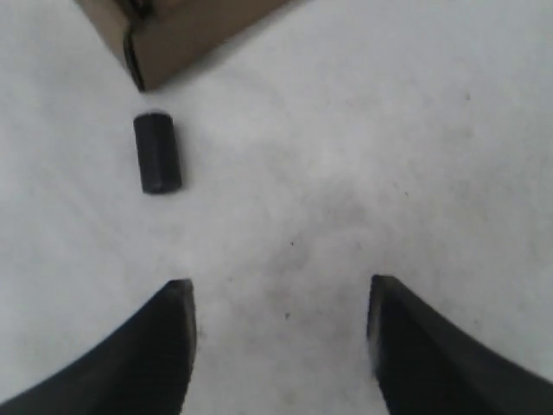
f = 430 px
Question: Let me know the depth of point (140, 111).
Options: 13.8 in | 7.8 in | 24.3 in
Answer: 7.8 in

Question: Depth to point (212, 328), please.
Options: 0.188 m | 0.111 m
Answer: 0.188 m

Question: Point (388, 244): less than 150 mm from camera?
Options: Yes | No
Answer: No

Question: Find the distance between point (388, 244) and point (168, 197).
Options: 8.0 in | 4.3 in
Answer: 4.3 in

